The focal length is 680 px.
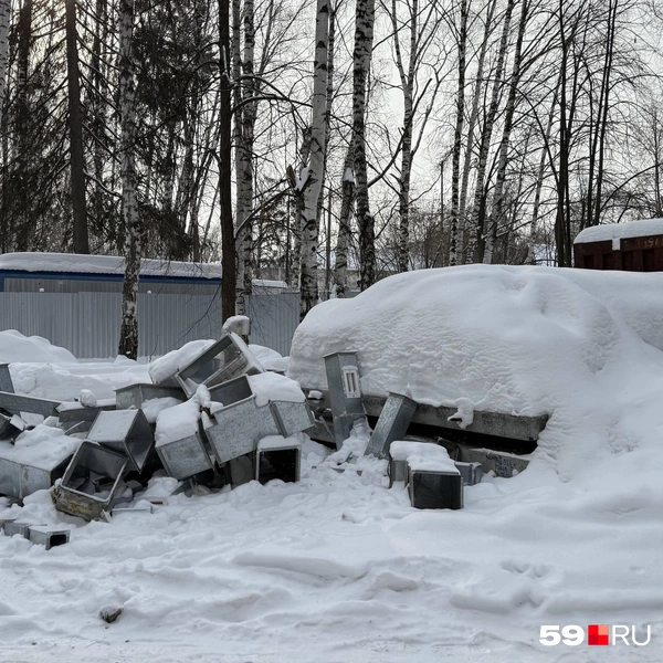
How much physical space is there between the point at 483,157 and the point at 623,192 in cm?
487

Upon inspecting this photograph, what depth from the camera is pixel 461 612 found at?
2.82 m

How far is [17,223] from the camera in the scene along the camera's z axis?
54.1ft

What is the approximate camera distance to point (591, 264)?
7.71m

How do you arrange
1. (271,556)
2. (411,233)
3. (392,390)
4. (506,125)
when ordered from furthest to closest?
1. (411,233)
2. (506,125)
3. (392,390)
4. (271,556)

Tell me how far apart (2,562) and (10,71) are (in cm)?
1605

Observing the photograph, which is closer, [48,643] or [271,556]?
[48,643]

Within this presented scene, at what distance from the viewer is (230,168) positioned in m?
10.8

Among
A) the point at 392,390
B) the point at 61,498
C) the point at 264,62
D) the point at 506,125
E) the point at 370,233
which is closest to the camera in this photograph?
the point at 61,498

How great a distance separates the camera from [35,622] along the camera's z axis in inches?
111

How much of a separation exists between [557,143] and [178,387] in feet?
45.2

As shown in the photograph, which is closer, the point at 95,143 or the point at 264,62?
the point at 95,143

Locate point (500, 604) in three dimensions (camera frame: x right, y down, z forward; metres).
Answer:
(0.70, 1.13, 2.82)

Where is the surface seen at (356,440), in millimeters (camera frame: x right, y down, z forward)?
(185, 811, 5078)

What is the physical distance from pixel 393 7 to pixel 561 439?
47.2 feet

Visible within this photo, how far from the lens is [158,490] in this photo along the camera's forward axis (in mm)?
4480

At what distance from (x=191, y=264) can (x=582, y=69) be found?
10567mm

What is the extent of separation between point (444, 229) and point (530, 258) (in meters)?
12.6

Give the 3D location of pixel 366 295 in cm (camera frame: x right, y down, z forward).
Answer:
(30, -31, 581)

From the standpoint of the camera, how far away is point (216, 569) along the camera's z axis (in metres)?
3.28

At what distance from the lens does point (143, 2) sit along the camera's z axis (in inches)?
512

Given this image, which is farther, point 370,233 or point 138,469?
point 370,233

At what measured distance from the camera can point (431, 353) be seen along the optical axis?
482 cm
